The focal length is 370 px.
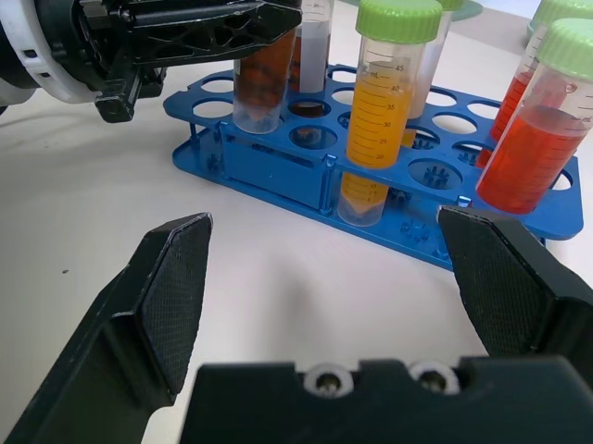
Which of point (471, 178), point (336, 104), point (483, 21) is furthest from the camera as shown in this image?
point (483, 21)

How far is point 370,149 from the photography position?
0.185 m

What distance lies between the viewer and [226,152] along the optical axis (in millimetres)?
222

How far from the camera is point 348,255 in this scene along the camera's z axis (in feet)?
0.679

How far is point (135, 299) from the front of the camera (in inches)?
2.47

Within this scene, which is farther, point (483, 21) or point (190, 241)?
point (483, 21)

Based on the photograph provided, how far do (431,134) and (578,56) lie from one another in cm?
10.1

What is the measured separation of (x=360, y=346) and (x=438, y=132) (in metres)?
0.138

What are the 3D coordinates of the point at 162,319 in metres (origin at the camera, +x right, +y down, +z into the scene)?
(-0.025, 0.018, 0.069)

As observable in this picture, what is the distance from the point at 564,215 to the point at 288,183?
14.0cm

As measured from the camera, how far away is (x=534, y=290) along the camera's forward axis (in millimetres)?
65

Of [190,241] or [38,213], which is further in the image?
[38,213]

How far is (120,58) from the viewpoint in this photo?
0.156 meters

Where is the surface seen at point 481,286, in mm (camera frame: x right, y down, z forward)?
(43, 15, 83)

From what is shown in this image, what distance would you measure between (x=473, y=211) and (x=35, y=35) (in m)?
0.168

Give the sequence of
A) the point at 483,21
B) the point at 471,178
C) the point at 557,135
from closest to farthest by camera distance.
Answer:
1. the point at 557,135
2. the point at 471,178
3. the point at 483,21

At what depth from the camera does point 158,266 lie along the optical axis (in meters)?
0.070

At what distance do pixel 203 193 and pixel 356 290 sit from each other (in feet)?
0.383

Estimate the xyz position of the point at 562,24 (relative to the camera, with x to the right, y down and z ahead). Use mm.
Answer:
(99, -73, 134)

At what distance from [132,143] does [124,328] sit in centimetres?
24.5

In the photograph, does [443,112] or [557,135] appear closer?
[557,135]

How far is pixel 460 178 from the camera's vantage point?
0.201 metres

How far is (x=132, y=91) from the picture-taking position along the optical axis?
15.1 cm
